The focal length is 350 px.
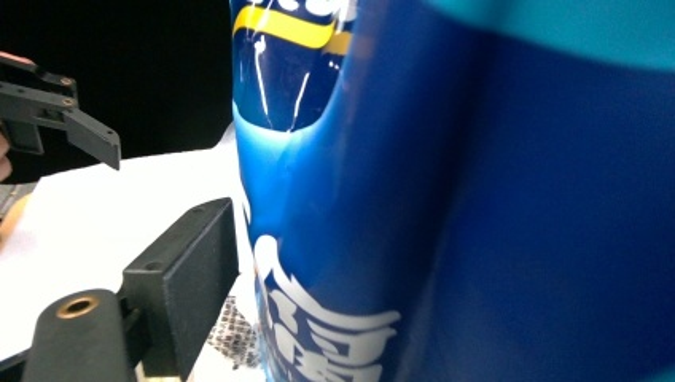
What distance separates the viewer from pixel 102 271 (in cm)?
25.3

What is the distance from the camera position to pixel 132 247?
269 mm

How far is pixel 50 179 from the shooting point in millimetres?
330

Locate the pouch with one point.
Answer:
(446,198)

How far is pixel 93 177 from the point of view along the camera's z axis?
332 millimetres

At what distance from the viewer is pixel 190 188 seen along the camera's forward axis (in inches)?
12.57

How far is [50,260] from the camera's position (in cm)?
26.1

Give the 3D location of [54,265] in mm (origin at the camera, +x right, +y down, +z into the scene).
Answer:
(-211, 55, 257)

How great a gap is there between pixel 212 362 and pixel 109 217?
17.3cm

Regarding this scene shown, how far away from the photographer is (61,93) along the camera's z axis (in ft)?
0.744

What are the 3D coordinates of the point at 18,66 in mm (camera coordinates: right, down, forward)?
(-199, -79, 216)

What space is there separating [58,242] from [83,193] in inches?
2.29

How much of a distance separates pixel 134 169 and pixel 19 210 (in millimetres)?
95

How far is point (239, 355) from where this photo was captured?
7.92 inches
